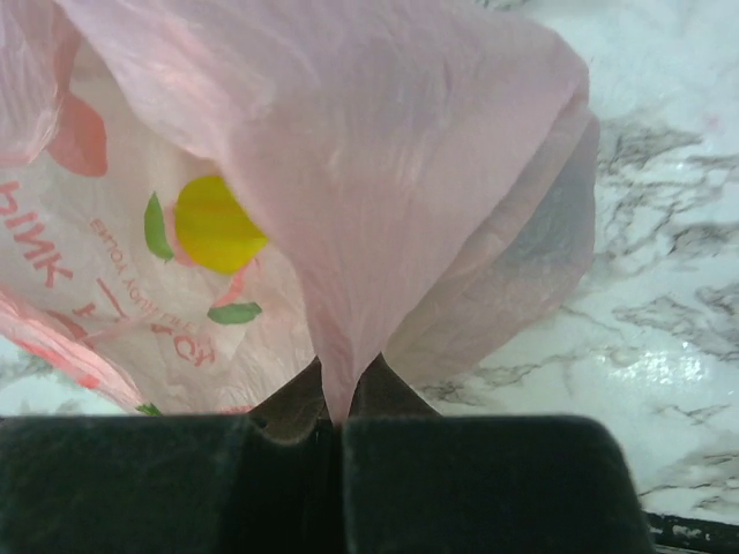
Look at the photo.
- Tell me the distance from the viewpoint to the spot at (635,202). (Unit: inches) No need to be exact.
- 10 inches
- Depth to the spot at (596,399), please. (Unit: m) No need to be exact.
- 0.26 metres
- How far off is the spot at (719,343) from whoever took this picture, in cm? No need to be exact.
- 24 centimetres
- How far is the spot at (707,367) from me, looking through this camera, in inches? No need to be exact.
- 9 inches
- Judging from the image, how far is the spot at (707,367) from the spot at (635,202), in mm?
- 96 millimetres
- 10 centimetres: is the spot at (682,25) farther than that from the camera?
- yes
